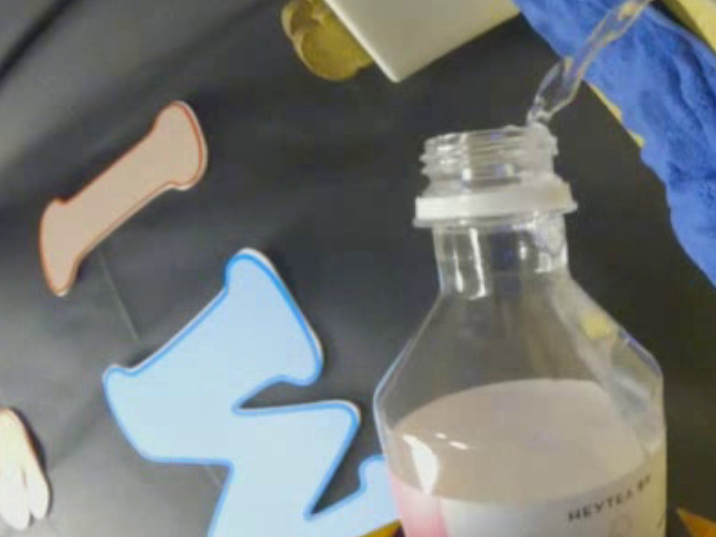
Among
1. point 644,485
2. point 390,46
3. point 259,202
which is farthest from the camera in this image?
point 259,202

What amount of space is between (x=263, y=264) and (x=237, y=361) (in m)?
0.133

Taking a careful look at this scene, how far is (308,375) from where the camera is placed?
0.608 m

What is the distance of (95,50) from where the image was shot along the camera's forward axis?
2.216ft

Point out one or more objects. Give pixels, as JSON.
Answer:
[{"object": "water bottle", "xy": [529, 466]}, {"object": "folded blue towel", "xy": [702, 139]}]

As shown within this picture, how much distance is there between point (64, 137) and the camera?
0.750 metres

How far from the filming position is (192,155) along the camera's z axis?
2.147 feet

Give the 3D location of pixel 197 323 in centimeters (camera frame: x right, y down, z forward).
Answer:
(-18.8, 6.9, 65.5)

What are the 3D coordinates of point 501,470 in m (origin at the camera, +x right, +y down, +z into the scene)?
(0.022, 0.038, 0.089)

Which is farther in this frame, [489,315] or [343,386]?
[343,386]

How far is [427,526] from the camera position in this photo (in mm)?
100

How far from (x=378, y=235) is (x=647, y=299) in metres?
0.272

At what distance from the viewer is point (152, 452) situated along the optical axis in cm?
69.0

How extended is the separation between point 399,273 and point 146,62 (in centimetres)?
44.9

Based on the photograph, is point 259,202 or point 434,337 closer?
point 434,337

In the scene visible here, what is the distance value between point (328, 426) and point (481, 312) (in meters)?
0.539

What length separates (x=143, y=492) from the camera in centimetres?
70.4

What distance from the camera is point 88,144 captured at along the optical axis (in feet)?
2.423
